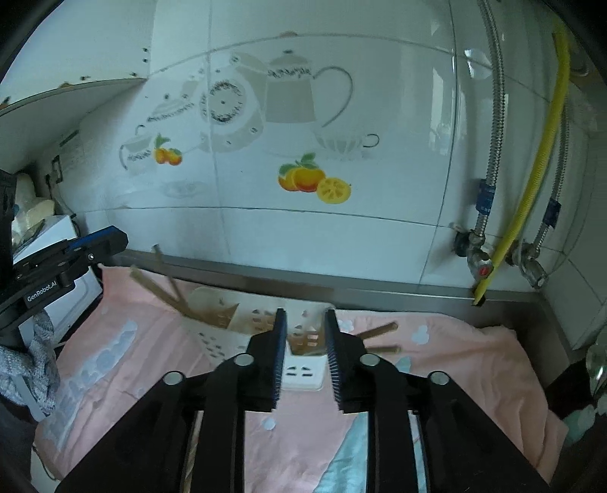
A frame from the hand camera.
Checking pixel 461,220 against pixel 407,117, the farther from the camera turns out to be pixel 461,220.
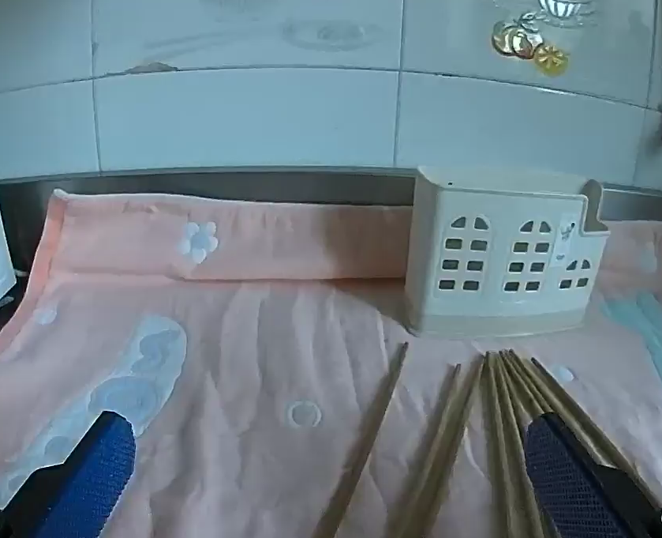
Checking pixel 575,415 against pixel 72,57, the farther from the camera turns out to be pixel 72,57.
